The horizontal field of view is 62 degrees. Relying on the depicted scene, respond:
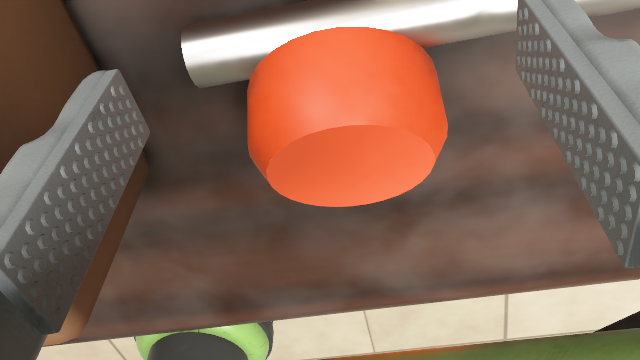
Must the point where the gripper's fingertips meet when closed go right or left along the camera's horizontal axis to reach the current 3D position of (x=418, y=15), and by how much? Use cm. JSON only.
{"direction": "right", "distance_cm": 3.2}

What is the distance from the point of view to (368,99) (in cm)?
15.2

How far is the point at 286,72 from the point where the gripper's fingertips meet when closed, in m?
0.020

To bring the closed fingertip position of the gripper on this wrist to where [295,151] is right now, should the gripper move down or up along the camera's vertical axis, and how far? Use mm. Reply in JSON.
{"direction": "down", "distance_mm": 21}

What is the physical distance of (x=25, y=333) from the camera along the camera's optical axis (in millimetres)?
100

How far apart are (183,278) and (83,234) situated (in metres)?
0.169

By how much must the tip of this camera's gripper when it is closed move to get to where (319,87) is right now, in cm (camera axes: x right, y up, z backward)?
(0.1, -0.3, -0.9)

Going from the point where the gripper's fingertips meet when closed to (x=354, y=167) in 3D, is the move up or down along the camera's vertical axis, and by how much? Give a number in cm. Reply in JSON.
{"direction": "down", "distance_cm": 2.6}

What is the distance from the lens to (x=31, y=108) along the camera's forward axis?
15.3 cm

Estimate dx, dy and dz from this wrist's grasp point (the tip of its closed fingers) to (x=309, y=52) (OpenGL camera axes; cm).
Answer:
(-0.2, 0.8, -1.6)

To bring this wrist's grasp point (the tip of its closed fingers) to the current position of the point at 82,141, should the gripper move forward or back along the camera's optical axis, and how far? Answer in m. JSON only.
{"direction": "back", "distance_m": 0.021}

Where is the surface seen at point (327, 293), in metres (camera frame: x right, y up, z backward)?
(0.004, -0.062, -0.287)

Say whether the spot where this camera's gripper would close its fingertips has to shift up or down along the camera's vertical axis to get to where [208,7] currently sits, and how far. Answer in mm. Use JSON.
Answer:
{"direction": "up", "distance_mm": 30}

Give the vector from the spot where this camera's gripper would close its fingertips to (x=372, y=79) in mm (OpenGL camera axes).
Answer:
(16, -1, -9)

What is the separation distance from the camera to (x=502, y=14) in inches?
6.38

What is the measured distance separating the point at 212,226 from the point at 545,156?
15.4 centimetres

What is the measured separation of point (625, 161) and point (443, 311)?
4.992 ft

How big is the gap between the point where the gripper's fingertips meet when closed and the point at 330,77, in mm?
11

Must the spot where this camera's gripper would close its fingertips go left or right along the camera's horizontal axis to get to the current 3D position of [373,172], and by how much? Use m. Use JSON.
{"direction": "right", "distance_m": 0.019}

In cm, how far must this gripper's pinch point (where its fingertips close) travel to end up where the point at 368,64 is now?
2.0
